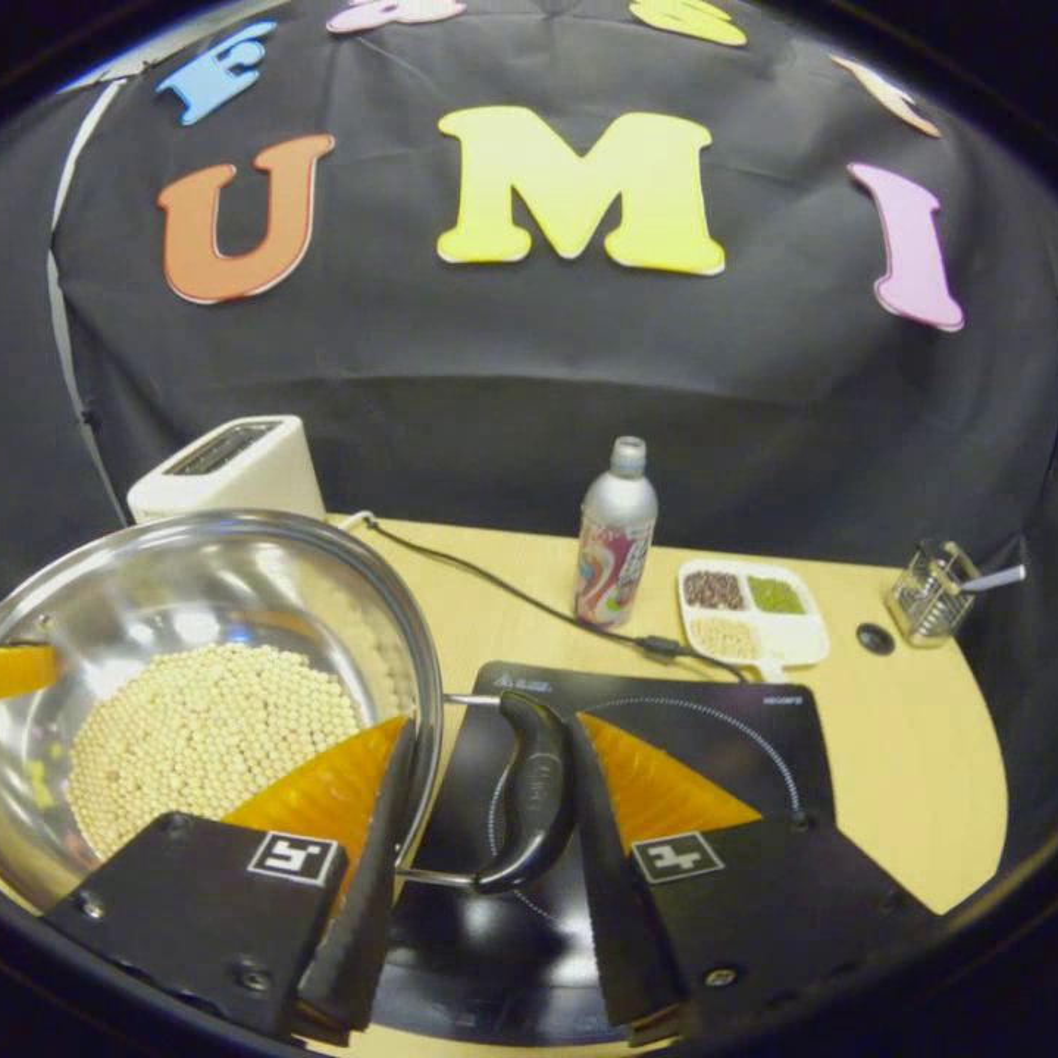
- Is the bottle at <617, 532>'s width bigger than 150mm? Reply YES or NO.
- NO
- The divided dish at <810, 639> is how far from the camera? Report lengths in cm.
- Estimated at 38.2cm.
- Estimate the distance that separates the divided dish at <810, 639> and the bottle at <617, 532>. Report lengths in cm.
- About 25.1cm.
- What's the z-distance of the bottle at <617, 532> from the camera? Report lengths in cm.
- 37.7cm.
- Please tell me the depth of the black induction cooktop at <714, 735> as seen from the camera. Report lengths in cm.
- Looks like 28.1cm.
